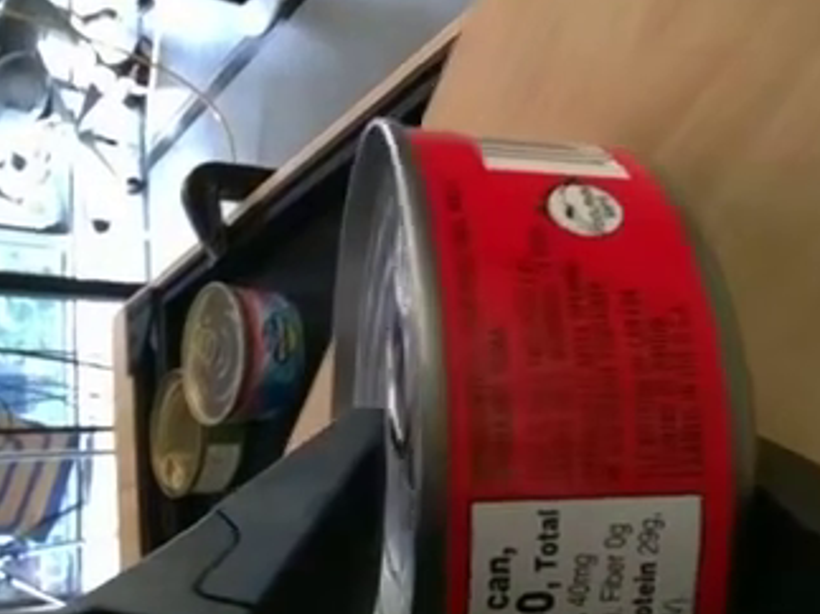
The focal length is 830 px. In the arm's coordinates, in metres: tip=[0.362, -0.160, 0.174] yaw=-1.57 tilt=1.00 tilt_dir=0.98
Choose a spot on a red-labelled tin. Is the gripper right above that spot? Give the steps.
Red-labelled tin: at (559, 435)
Going straight down, the gripper lands at: (674, 435)
Offset right in the picture ≈ 0.026 m, after correcting for the viewing angle (in raw pixels, the point is left of the landing spot)
Offset up in the picture ≈ 0.001 m
Picture right, in the arm's axes = (cos(yaw), sin(yaw)) = (cos(-1.57), sin(-1.57)) = (0.001, -1.000)
Picture up, in the arm's axes = (-sin(yaw), cos(yaw)) = (1.000, 0.001)
Move = offset right × picture right + offset up × picture up = 0.026 × (0.001, -1.000) + 0.001 × (1.000, 0.001) = (0.001, -0.026) m
Target = tip + move = (0.362, -0.160) + (0.001, -0.026) = (0.363, -0.186) m
Length of the move = √(0.001² + (-0.026)²) = 0.026 m
Lined up (within 0.02 m)? 0.026 ≥ 0.02, so no
